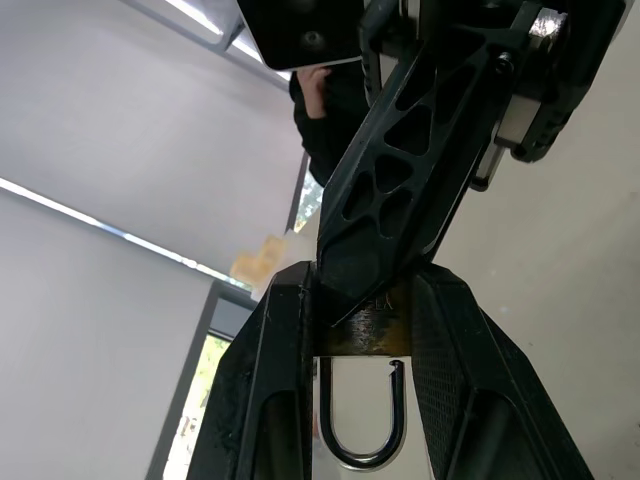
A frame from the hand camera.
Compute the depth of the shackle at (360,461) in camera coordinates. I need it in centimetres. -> It's 9.5 centimetres away.
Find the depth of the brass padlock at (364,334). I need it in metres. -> Roughly 0.090 metres.
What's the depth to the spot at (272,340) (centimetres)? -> I'd estimate 6.6 centimetres.
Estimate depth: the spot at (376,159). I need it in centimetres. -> It's about 9.5 centimetres away.
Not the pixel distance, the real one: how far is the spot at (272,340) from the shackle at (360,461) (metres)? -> ~0.050 metres
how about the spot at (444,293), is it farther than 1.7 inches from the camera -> yes
